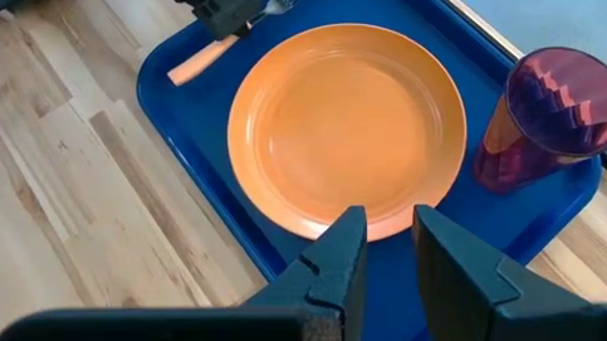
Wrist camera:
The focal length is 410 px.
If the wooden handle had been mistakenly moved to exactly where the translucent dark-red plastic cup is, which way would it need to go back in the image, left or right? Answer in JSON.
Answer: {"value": "left"}
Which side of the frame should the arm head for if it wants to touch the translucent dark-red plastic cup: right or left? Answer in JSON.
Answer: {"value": "right"}
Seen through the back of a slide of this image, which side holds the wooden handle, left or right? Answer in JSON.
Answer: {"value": "right"}
